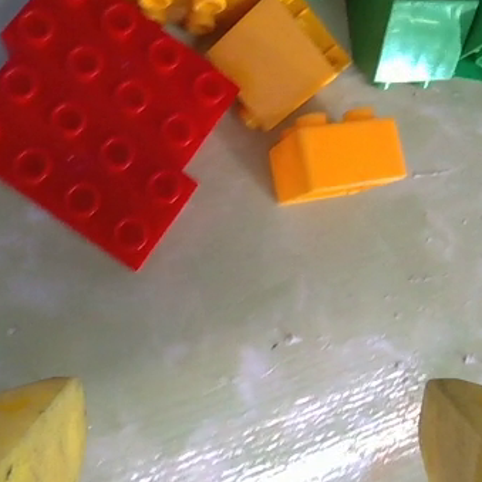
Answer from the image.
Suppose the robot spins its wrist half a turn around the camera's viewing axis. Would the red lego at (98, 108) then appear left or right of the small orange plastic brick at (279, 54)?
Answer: right
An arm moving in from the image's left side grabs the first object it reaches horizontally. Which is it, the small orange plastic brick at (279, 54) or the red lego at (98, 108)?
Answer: the red lego
